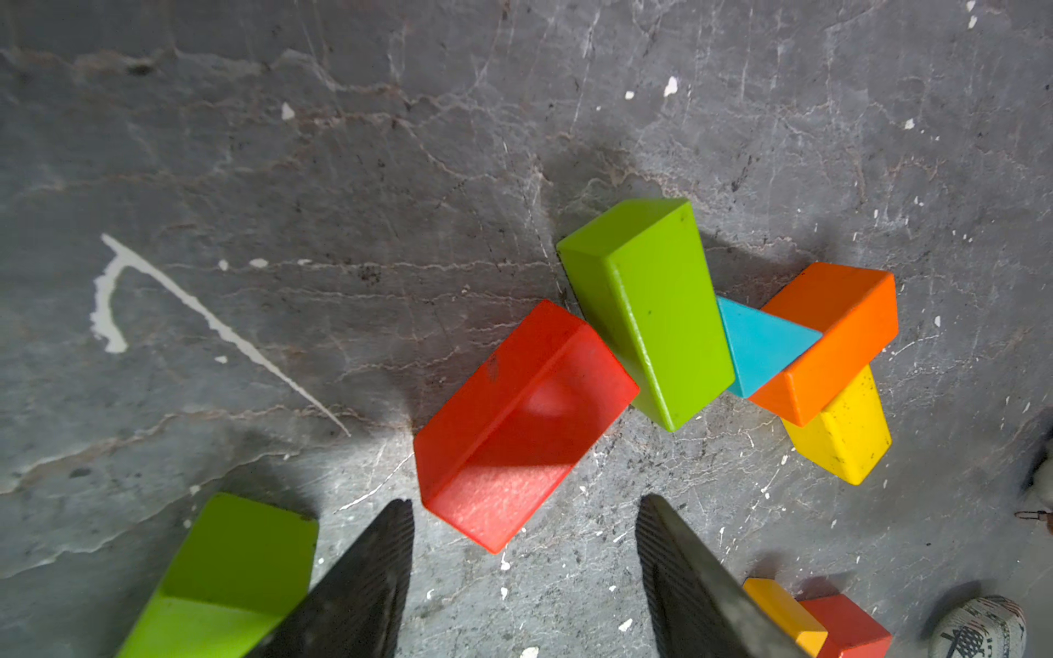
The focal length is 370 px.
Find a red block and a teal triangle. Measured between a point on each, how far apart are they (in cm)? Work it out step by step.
Red block: pixel (528, 414), depth ≈ 9.3 cm
Teal triangle: pixel (769, 341), depth ≈ 12.1 cm
Gap across the image ≈ 8.1 cm
Depth gap = 12.1 - 9.3 = 2.8 cm
Total distance = sqrt(gap across the image^2 + depth gap^2) = sqrt(8.1^2 + 2.8^2) = 8.6 cm
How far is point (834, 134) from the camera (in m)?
0.150
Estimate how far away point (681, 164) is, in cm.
12.7
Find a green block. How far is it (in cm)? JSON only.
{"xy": [236, 581], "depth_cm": 8.3}
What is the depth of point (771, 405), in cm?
14.8
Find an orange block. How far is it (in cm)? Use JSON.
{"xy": [839, 300], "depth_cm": 14.0}
